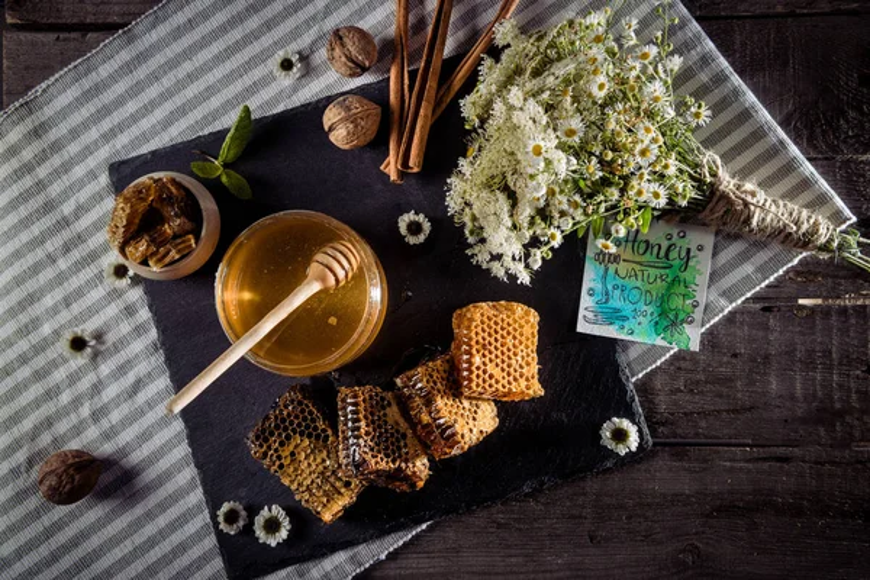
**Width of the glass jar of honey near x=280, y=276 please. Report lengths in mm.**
102 mm

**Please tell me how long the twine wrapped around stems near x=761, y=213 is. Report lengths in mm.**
89 mm

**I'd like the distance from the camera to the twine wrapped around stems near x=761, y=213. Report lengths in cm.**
71.4 cm

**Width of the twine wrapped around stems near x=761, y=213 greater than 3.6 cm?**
no

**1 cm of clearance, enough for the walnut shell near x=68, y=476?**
no

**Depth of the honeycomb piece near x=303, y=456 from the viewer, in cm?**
71.8 cm

